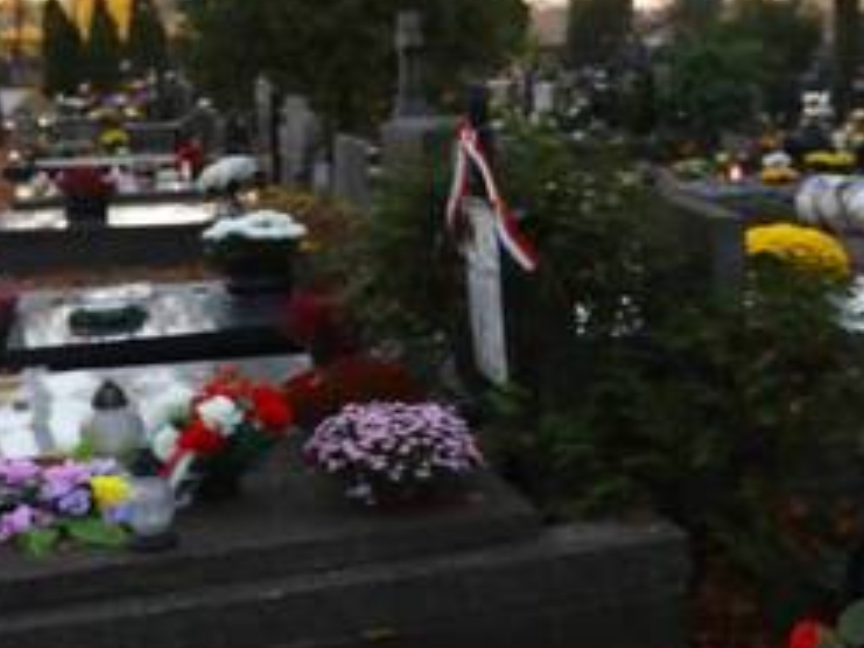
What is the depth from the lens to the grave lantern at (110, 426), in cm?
604.7
